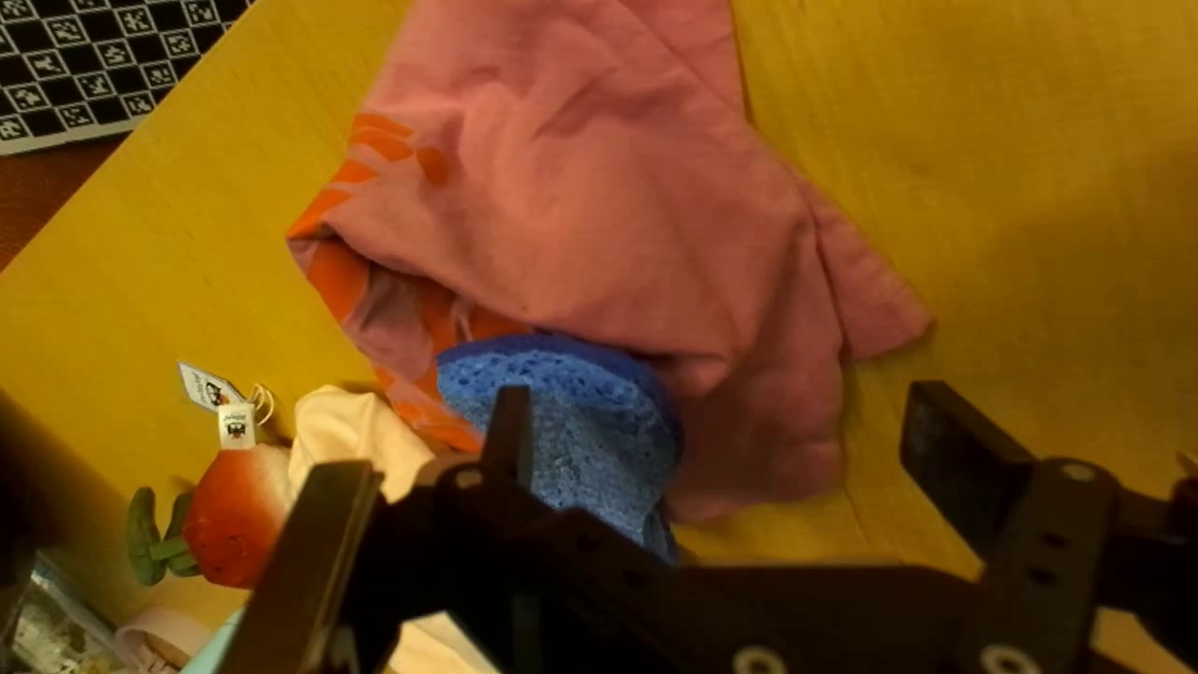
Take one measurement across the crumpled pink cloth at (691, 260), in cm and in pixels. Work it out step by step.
Physical size ≈ 18.7 cm
Edge pixels: (372, 87), (869, 357)
Size in the image = √((869 - 372)² + (357 - 87)²) = 566 px
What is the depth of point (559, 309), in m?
0.190
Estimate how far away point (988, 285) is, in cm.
21.1
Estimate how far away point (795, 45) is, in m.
0.195
